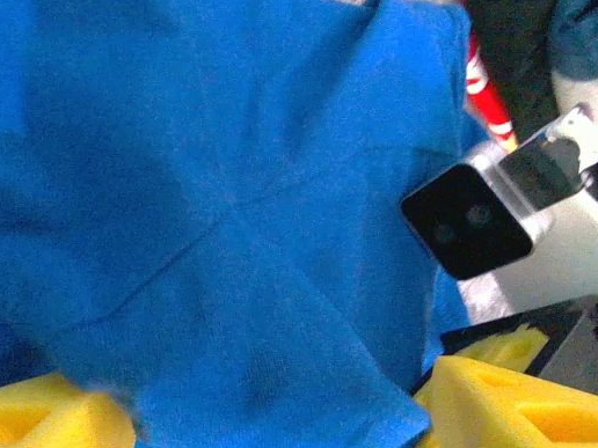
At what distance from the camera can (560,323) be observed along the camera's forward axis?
137mm

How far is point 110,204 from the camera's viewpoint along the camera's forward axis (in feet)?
0.31

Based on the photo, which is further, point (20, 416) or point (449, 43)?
point (449, 43)

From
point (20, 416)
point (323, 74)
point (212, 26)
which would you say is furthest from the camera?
point (323, 74)

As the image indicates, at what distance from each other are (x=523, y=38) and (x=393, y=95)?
0.14 metres

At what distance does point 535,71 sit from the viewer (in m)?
0.27

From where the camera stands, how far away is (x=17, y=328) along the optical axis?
81 mm

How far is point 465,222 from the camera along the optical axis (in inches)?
6.81

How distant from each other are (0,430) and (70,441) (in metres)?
0.02

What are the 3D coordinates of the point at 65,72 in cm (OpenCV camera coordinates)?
(-5.0, -3.2, 9.3)

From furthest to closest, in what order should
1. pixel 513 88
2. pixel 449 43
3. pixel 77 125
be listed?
1. pixel 513 88
2. pixel 449 43
3. pixel 77 125

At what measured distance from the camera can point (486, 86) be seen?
28.7cm

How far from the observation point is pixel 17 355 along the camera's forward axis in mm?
92

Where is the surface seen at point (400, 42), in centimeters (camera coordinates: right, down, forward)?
(3.9, -7.1, 17.6)

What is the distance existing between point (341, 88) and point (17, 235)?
4.30 inches

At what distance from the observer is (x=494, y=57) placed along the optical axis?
0.885 feet

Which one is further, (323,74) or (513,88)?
(513,88)

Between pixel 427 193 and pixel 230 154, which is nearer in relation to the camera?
pixel 230 154

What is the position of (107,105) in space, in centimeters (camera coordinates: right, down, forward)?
(-4.2, -2.6, 9.6)

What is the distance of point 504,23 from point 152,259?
0.25 metres

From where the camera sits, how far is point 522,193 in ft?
0.53

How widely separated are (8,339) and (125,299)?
0.03 m
